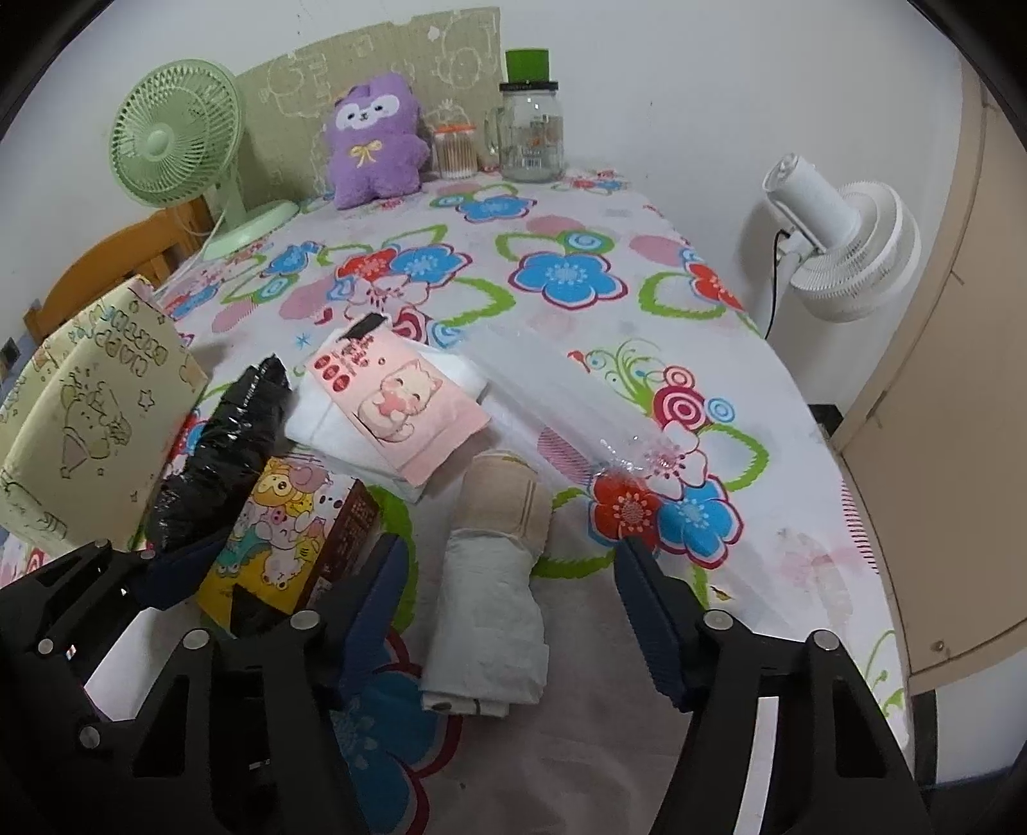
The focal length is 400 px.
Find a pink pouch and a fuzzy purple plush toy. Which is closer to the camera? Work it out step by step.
Pink pouch: pixel (415, 415), depth ≈ 14.8 cm
Fuzzy purple plush toy: pixel (376, 146), depth ≈ 38.2 cm
Comparison: 14.8 < 38.2
Closer to the camera: pink pouch
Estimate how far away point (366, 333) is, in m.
0.172
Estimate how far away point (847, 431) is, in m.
0.929
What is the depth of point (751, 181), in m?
0.501
